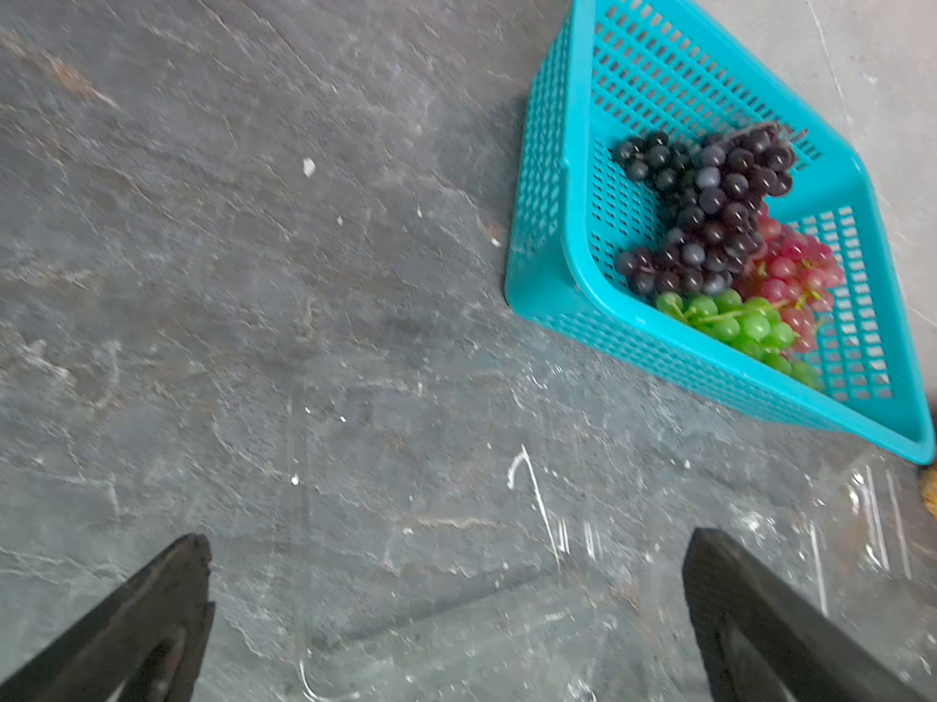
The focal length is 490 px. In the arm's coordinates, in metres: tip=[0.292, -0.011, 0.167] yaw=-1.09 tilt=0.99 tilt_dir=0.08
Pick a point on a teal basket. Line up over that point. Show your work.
Teal basket: pixel (644, 67)
Going straight down, the gripper lands at: (277, 543)
Offset right in the image ≈ 0.224 m
Offset up in the image ≈ 0.314 m
Image right, in the arm's axes = (cos(yaw), sin(yaw)) = (cos(-1.09), sin(-1.09)) = (0.462, -0.887)
Image up, in the arm's axes = (-sin(yaw), cos(yaw)) = (0.887, 0.462)
Move = offset right × image right + offset up × image up = 0.224 × (0.462, -0.887) + 0.314 × (0.887, 0.462) = (0.382, -0.054) m
New position = tip + move = (0.292, -0.011) + (0.382, -0.054) = (0.674, -0.065) m
Length of the move = √(0.382² + (-0.054)²) = 0.386 m
Lined up before the move (within 0.02 m)? 0.386 ≥ 0.02, so no
